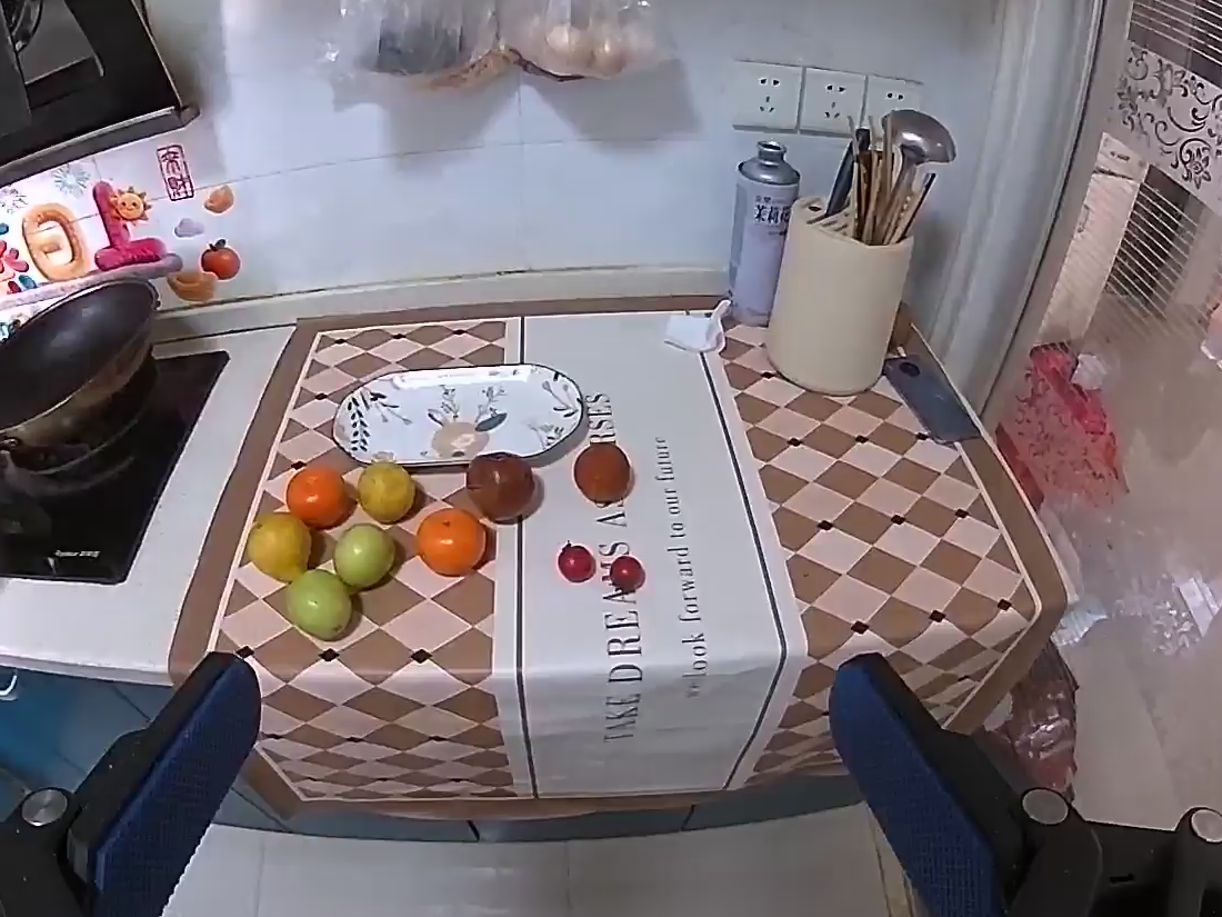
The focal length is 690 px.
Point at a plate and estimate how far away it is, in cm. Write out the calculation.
Pixel: (416, 416)
Edge pixels: (334, 425), (583, 407)
Span in the image = sqrt((583 - 334)^2 + (425 - 407)^2) = 250 px
Physical span ≈ 27.6 cm
Depth = focal length * physical span / span in the image = 690 * 27.6 / 250 = 76.2 cm
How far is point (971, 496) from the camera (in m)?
0.64
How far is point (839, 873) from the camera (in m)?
1.02
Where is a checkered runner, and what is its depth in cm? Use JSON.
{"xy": [903, 561], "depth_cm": 59.2}
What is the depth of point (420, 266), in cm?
90.1
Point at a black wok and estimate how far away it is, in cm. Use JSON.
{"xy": [77, 356], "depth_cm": 77.9}
